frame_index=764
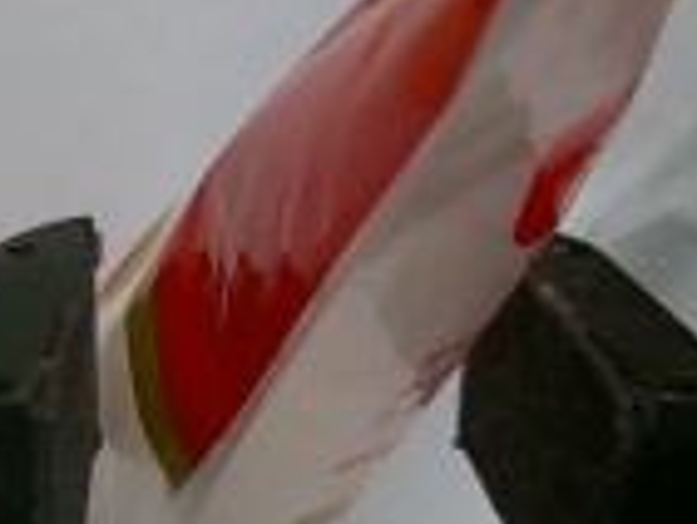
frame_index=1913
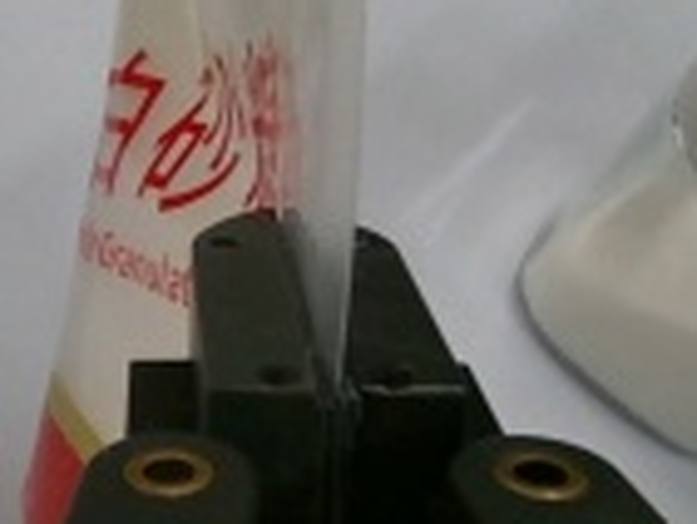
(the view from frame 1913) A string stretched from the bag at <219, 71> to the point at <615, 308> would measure 0.148 metres.
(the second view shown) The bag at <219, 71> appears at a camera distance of 0.142 metres.
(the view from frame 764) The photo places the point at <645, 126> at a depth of 0.374 metres.
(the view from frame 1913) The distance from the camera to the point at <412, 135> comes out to 0.309 metres.
